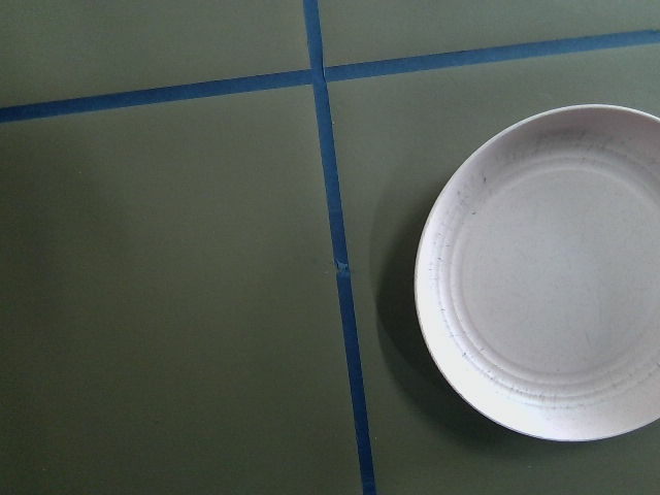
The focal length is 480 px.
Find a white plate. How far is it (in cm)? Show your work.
Location: (537, 270)
Edge pixels: (537, 116), (537, 436)
Span in pixels = 436 - 116 = 320 px
Actual span ≈ 22.1 cm
Depth = focal length · actual span / span in pixels = 480 · 22.1 / 320 = 33.1 cm
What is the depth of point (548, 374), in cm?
34.8
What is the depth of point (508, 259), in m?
0.344
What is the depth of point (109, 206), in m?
0.341
